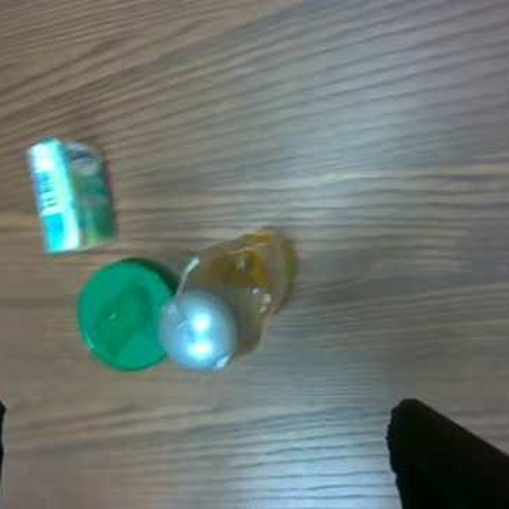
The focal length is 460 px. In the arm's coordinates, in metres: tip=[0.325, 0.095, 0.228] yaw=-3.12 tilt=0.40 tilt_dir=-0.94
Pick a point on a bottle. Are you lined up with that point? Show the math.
Bottle: pixel (229, 297)
Going straight down, the gripper lands at: (277, 291)
Offset right in the image: about -0.013 m
Offset up in the image: about 0.009 m
Image right, in the arm's axes = (cos(yaw), sin(yaw)) = (cos(-3.12), sin(-3.12)) = (-1.000, -0.022)
Image up, in the arm's axes = (-sin(yaw), cos(yaw)) = (0.022, -1.000)
Move = offset right * image right + offset up * image up = -0.013 * (-1.000, -0.022) + 0.009 * (0.022, -1.000) = (0.013, -0.009) m
Goal = tip + move = (0.325, 0.095) + (0.013, -0.009) = (0.338, 0.086) m
Distance to move = sqrt(0.013^2 + (-0.009)^2) = 0.016 m
Lined up (within 0.02 m)? 0.016 < 0.02, so yes
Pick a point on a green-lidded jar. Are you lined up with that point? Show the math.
Green-lidded jar: pixel (129, 290)
Going straight down, the gripper lands at: (277, 291)
Offset right in the image: about -0.086 m
Offset up in the image: about -0.004 m
Image right, in the arm's axes = (cos(yaw), sin(yaw)) = (cos(-3.12), sin(-3.12)) = (-1.000, -0.022)
Image up, in the arm's axes = (-sin(yaw), cos(yaw)) = (0.022, -1.000)
Move = offset right * image right + offset up * image up = -0.086 * (-1.000, -0.022) + (-0.004) * (0.022, -1.000) = (0.086, 0.006) m
Goal = tip + move = (0.325, 0.095) + (0.086, 0.006) = (0.411, 0.101) m
Distance to move = sqrt(0.086^2 + 0.006^2) = 0.086 m
Lined up (within 0.02 m)? 0.086 >= 0.02, so no
